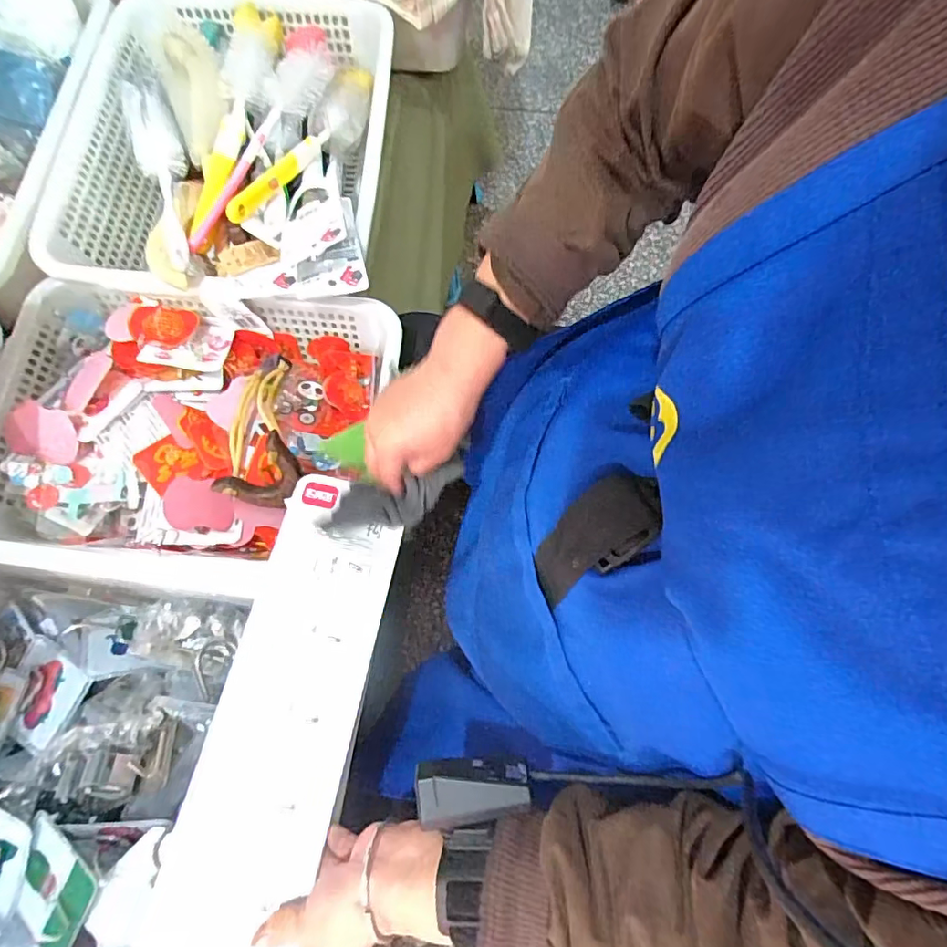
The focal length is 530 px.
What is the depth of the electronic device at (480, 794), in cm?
32.2
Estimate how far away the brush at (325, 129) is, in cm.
62.7
